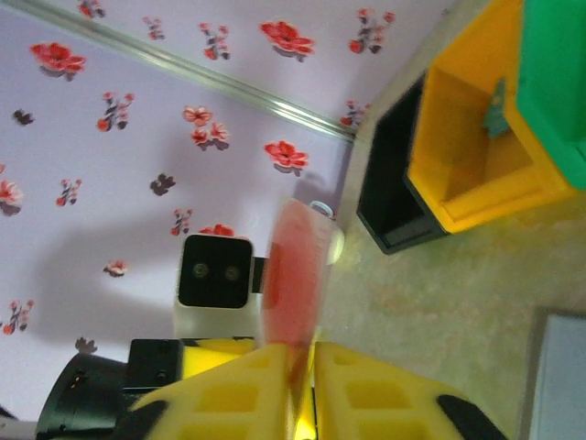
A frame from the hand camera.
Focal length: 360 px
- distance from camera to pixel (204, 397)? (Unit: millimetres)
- 70mm or so.
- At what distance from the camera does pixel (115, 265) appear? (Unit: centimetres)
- 75.6cm, roughly.
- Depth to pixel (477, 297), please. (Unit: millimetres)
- I'd say 312mm.
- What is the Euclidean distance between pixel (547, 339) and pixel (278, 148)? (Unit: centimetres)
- Around 77.1cm.
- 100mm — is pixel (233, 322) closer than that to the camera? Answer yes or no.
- no
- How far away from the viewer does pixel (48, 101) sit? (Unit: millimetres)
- It's about 794mm away.
